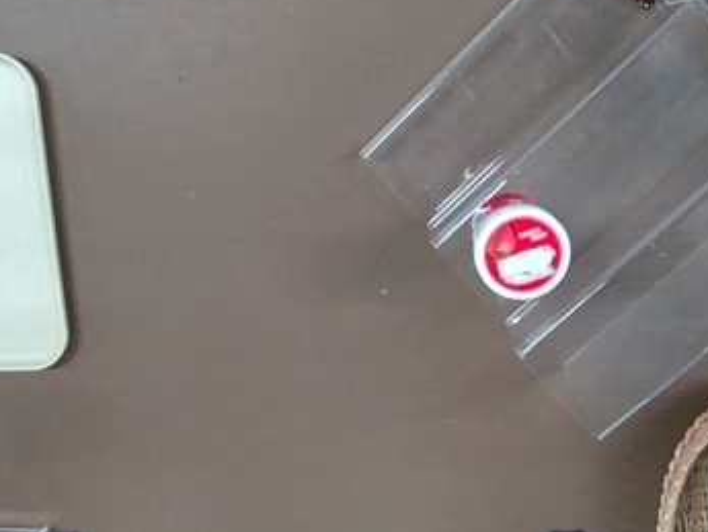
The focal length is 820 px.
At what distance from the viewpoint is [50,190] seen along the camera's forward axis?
62.5 cm

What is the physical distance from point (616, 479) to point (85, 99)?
0.50 metres

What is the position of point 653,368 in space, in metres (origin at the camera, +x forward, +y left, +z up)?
(0.587, -0.217, -0.075)

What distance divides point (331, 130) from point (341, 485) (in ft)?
0.93

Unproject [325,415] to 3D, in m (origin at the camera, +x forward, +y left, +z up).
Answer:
(0.644, 0.023, -0.118)

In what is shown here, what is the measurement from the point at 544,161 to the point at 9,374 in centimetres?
45.4

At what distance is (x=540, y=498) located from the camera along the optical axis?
0.64 meters

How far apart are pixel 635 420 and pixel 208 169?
1.240 ft

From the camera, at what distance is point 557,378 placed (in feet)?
2.04

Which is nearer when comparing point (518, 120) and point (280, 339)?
point (518, 120)

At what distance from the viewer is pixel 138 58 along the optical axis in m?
0.60

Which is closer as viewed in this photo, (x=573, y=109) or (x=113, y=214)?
(x=573, y=109)

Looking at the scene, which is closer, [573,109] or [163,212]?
[573,109]

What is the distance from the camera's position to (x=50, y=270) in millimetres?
639

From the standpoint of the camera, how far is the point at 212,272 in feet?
2.06

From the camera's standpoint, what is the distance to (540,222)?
41.9 cm

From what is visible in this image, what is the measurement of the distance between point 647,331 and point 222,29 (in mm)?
379

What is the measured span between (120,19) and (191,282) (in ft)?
0.65

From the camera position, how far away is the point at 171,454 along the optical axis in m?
0.67

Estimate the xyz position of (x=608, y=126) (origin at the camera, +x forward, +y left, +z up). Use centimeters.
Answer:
(57.5, -18.1, 10.0)

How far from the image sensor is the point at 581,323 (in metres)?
0.61
